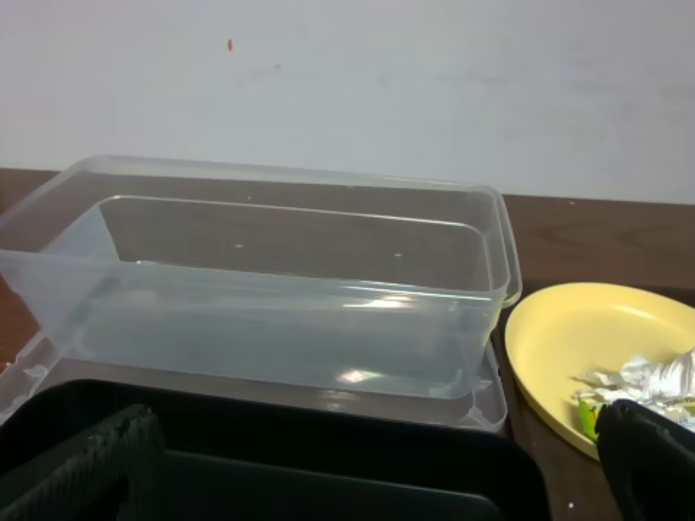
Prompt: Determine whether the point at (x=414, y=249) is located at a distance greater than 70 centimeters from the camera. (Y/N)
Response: N

